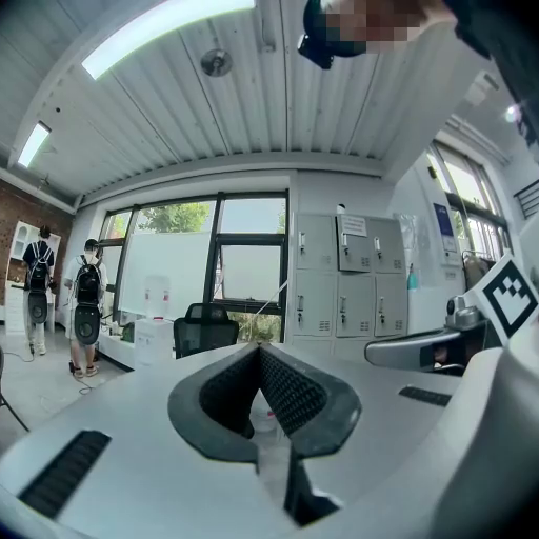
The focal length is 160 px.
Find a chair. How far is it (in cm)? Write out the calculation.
Location: (204, 330)
Endpoints: (173, 334), (230, 320)
Size in the image = sqrt((230 - 173)**2 + (334 - 320)**2) = 59 px
True size ~ 45.9 cm
Distance from the camera = focal length * true size / size in the image = 160 * 45.9 / 59 = 124.5 cm
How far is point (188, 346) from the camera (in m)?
1.081
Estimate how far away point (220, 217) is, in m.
2.052
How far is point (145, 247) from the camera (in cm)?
221.4
